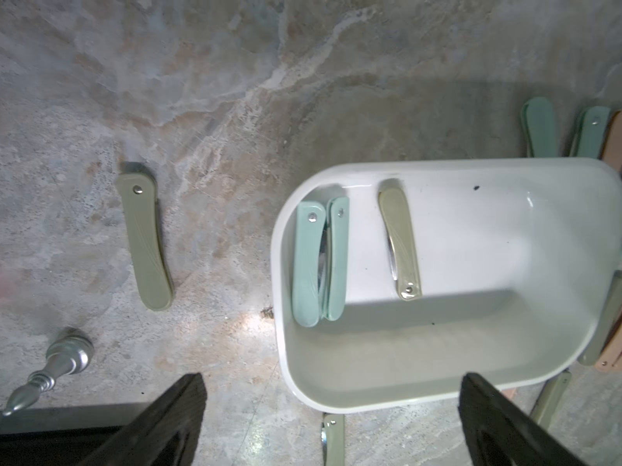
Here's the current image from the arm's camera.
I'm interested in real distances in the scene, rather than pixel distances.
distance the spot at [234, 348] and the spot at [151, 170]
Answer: Around 152 mm.
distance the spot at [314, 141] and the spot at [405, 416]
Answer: Around 284 mm.
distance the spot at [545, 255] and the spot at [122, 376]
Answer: Around 393 mm.
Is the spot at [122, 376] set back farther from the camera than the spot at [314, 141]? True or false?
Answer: true
